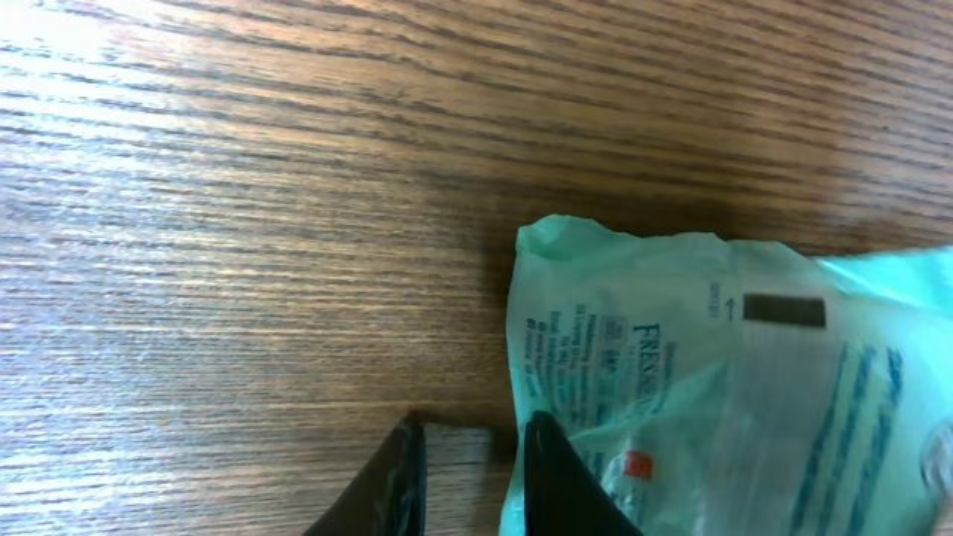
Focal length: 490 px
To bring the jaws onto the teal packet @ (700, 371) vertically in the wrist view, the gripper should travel 1.5 centimeters up.
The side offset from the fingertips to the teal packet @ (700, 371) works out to 4.3 centimeters right.
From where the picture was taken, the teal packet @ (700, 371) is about 9.1 centimeters away.
